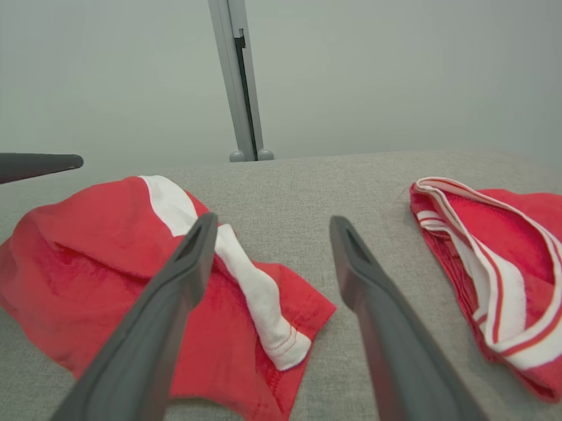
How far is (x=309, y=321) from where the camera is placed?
0.183 meters

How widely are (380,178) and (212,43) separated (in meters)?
0.457

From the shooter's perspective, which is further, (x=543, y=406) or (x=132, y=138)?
(x=132, y=138)

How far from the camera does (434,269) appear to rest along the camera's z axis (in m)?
0.227

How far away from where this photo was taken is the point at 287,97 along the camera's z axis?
62.7 centimetres

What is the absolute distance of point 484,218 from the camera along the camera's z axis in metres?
0.225

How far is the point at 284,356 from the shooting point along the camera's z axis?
0.168 m

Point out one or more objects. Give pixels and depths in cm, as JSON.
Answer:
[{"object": "shorts", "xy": [79, 245], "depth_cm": 19.3}]

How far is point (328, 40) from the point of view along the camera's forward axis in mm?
555

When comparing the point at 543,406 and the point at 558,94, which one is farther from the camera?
the point at 558,94

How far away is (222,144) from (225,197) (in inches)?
15.93

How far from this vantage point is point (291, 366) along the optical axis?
171 millimetres

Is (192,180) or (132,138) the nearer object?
(192,180)

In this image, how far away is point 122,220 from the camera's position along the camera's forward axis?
0.734 feet

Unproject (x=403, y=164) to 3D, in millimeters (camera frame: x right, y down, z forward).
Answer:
(159, -60, 373)

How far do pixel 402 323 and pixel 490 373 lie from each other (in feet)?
0.516

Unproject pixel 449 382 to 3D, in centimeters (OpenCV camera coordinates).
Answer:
(3.2, 3.3, 5.4)

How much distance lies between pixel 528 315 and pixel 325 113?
1.833 ft
